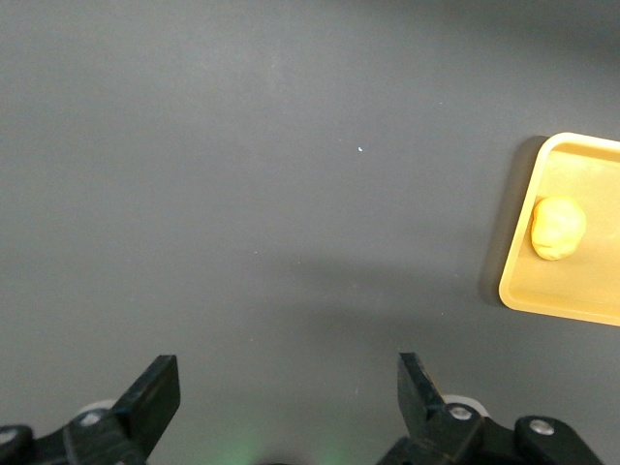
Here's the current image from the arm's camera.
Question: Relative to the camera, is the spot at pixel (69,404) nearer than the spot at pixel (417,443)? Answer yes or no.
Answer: no

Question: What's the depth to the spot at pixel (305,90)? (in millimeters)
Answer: It's roughly 520 millimeters from the lens.

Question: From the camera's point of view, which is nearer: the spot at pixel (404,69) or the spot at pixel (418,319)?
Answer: Looks like the spot at pixel (404,69).

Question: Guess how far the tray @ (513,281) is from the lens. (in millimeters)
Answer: Depth: 582 millimeters.

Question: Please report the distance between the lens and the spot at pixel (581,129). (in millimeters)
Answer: That's 536 millimeters.

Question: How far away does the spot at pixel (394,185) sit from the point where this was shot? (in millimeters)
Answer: Roughly 551 millimeters from the viewpoint.

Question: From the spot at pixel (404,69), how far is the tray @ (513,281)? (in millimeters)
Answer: Approximately 360 millimeters.

